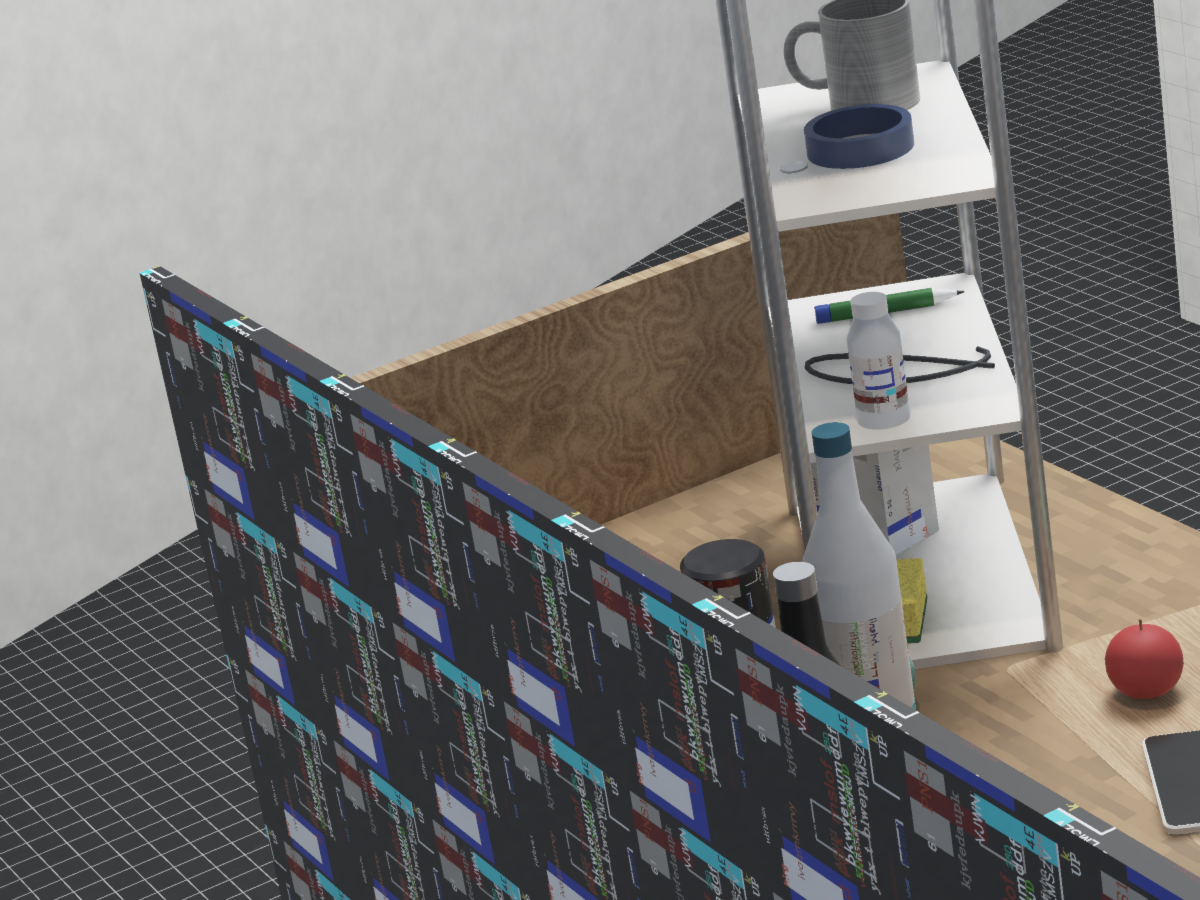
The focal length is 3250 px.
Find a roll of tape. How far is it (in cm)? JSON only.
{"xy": [860, 149], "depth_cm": 270.4}
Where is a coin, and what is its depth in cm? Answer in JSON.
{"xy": [793, 167], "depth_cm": 273.1}
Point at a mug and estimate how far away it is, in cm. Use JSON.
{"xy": [862, 53], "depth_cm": 279.5}
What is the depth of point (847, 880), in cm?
204.5
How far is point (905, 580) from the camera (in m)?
2.840
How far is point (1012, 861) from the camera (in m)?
1.854
